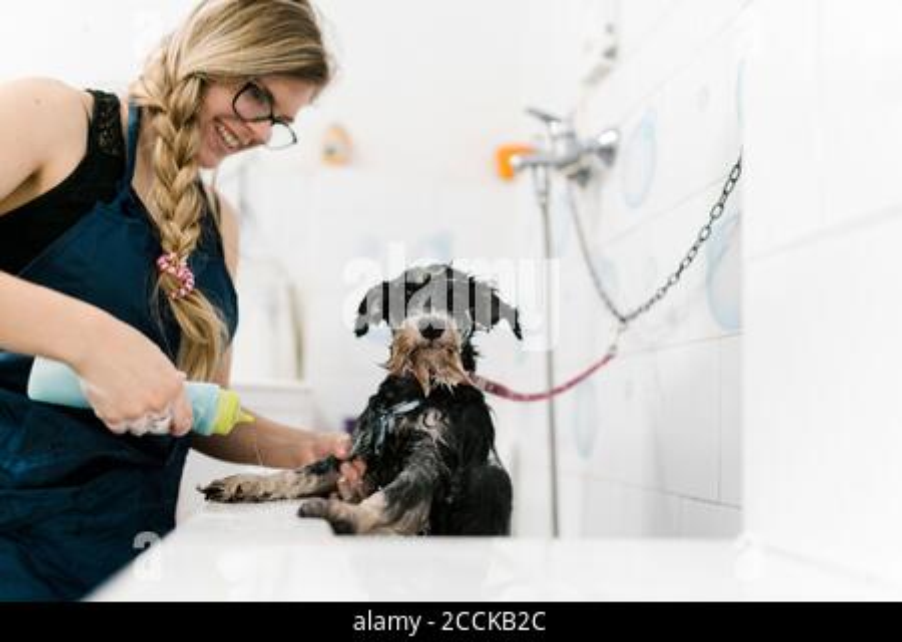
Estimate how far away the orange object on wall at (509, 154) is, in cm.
96.3
